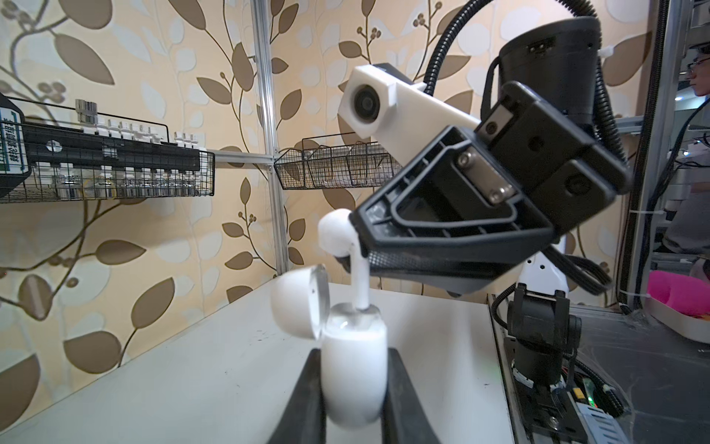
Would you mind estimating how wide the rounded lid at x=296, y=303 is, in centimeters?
approximately 2.0 centimeters
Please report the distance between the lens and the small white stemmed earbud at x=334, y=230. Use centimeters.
approximately 8.6 centimeters
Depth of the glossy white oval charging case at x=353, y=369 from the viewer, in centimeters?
approximately 6.7 centimeters
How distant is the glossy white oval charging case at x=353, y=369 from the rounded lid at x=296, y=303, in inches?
approximately 1.0 inches
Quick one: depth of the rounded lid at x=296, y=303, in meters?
approximately 0.078 meters
